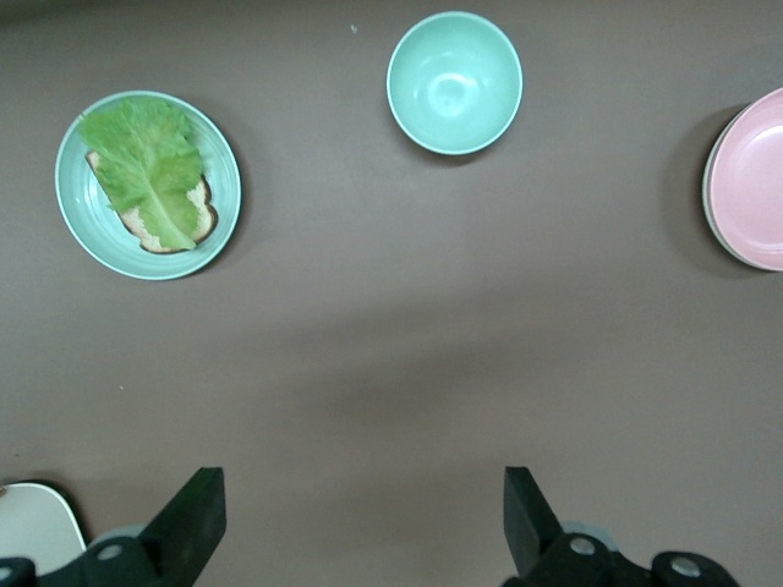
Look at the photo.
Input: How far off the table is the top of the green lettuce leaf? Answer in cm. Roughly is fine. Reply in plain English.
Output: It reaches 4 centimeters.
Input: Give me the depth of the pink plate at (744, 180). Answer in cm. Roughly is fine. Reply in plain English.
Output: Maybe 53 centimeters.
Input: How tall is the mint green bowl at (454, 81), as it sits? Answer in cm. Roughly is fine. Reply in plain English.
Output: I'd say 5 centimeters.
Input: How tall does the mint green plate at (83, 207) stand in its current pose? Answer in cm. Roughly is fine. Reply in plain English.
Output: It stands 2 centimeters high.
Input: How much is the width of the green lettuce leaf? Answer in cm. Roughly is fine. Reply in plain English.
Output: It measures about 11 centimeters.
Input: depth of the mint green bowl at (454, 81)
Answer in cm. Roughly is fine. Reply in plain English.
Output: About 51 centimeters.
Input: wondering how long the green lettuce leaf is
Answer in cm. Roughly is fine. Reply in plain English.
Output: Looks like 17 centimeters.
